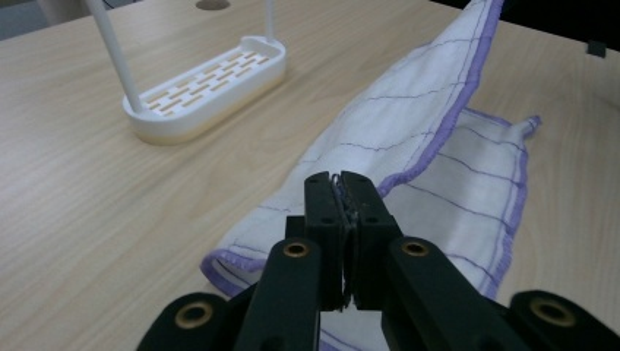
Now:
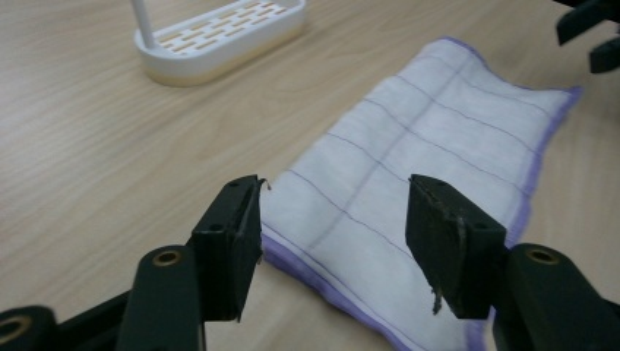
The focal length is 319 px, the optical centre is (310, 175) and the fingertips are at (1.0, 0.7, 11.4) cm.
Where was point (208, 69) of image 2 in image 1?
[194, 126]
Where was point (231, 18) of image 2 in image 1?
[216, 72]
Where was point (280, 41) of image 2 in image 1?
[263, 90]
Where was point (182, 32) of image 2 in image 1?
[168, 91]
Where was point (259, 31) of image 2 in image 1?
[243, 83]
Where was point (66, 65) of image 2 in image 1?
[57, 132]
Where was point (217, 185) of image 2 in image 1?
[208, 244]
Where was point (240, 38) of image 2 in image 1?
[224, 93]
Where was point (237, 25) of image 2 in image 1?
[221, 79]
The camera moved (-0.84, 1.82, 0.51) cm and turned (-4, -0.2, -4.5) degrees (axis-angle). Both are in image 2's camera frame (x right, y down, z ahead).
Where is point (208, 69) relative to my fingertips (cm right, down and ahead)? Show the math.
Match in image 1: (194, 126)
Lens distortion: small
With the camera's turn undone = (194, 126) rotated by (4, 0.2, 4.5) degrees = (199, 94)
Shift in y = 94 - 69 = 25 px
Pixels from centre = 94 - 175 = -81 px
Depth = (focal length * move down - pixels from centre * move ahead) / shift = (319 * 1.82 - (-81) * 0.51) / 25 = (580.58 - (-41.31)) / 25 = 621.89 / 25 = 24.9 cm
Right of the camera = (x - centre x) * depth / focal length = (208 - 310) * 24.9 / 319 = -8.0 cm
Down from the camera = (y - centre y) * depth / focal length = (69 - 175) * 24.9 / 319 = -8.3 cm
Offset = (right, down, depth) - fingertips = (-8.0, -8.3, 24.9) - (1.0, 0.7, 11.4) = (-9.0, -9.0, 13.5) cm
If I closed now, would that point be between the fingertips? no
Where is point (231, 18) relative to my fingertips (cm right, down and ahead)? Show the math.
Match in image 1: (216, 72)
Lens distortion: small
With the camera's turn undone = (216, 72) rotated by (4, 0.2, 4.5) degrees = (224, 40)
Shift in y = 40 - 18 = 22 px
Pixels from centre = 40 - 175 = -135 px
Depth = (focal length * move down - pixels from centre * move ahead) / shift = (319 * 1.82 - (-135) * 0.51) / 22 = (580.58 - (-68.85)) / 22 = 649.43 / 22 = 29.5 cm
Right of the camera ≈ -7.3 cm
Down from the camera ≈ -14.7 cm
Offset = (right, down, depth) - fingertips = (-7.3, -14.7, 29.5) - (1.0, 0.7, 11.4) = (-8.3, -15.4, 18.1) cm
If I closed now, would that point be between the fingertips? no
